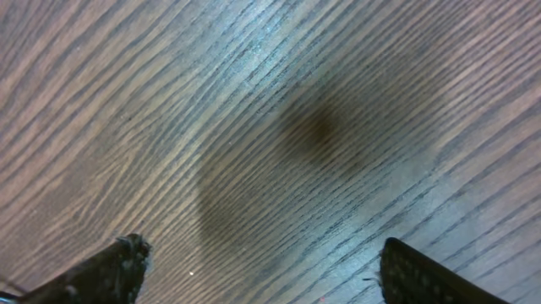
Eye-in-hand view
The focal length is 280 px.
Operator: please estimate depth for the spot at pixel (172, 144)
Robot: Looks like 139 mm.
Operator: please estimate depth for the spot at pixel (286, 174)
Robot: Looks like 135 mm.
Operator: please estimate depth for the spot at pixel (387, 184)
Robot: Looks like 129 mm.
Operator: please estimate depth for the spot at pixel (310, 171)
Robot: Looks like 133 mm.
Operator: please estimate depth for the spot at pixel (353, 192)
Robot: Looks like 132 mm.
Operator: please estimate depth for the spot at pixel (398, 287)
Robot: Looks like 86 mm.
